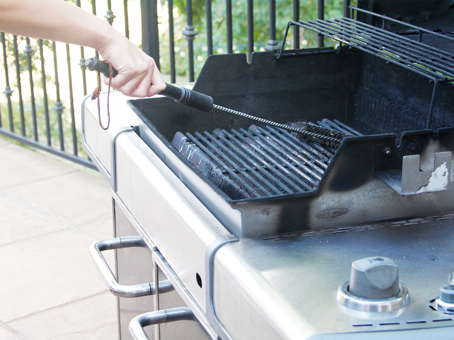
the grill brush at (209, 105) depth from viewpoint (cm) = 124
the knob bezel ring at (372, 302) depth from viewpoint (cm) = 89
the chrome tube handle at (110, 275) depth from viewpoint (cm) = 124
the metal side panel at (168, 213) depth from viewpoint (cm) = 110
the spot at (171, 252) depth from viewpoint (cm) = 111
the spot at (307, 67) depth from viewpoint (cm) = 142
